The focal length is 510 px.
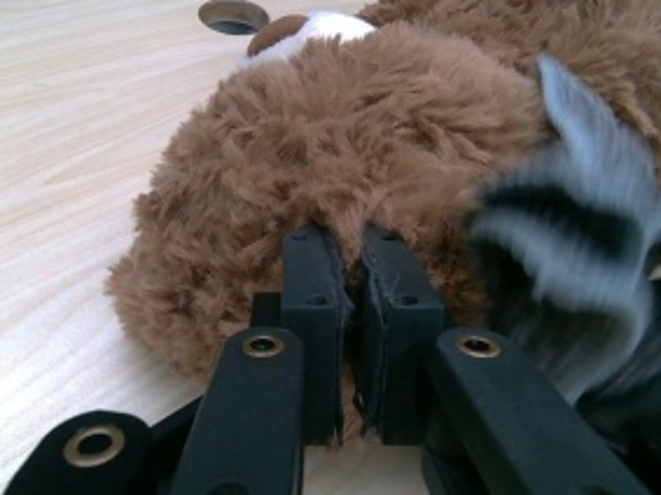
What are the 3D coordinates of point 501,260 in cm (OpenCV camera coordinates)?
(3.4, 0.3, 10.5)

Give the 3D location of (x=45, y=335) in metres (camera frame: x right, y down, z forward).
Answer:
(-0.109, 0.033, 0.186)

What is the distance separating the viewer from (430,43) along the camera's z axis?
12.6 cm

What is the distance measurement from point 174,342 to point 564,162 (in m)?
0.114

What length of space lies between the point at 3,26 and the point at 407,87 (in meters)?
0.301

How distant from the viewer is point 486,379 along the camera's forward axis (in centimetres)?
6.7

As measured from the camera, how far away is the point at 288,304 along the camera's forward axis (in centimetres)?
7.9

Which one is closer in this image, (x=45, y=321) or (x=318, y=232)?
(x=318, y=232)

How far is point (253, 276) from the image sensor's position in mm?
120

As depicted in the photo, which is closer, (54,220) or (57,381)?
(57,381)

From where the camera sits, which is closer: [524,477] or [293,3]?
[524,477]

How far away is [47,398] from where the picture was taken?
6.79 inches

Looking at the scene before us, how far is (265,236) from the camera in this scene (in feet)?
0.382

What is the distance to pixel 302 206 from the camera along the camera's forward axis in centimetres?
11.0

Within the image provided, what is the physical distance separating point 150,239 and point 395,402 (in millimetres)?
96

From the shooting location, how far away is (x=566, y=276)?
0.101m

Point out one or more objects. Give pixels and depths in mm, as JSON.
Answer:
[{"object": "blurred garment", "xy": [582, 232], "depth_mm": 103}]

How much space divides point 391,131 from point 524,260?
4.0cm
